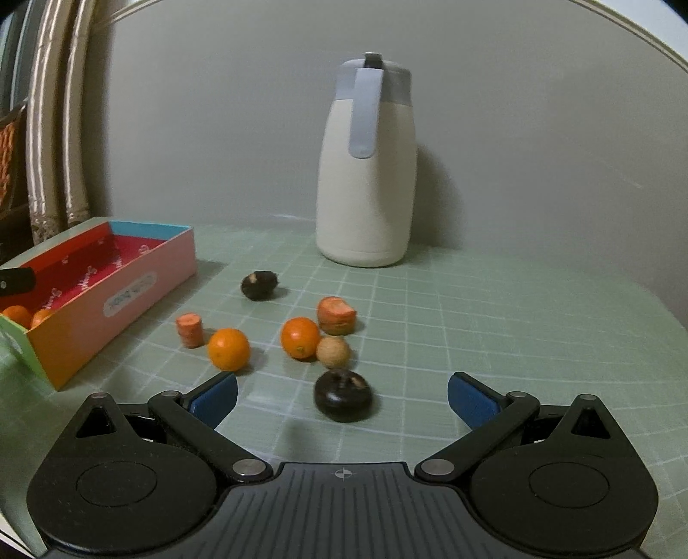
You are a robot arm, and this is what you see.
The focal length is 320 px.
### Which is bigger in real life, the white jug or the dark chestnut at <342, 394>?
white jug

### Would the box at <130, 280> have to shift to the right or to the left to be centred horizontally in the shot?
right

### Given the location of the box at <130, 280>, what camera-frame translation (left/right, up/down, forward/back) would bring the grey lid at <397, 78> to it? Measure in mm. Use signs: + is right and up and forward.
[-266, -245, -59]

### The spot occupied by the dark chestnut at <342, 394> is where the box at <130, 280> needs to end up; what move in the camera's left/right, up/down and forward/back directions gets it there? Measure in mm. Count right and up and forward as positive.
[199, -76, -63]

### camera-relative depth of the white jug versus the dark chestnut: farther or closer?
farther

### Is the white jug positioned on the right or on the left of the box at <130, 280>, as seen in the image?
right

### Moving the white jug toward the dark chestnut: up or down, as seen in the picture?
down

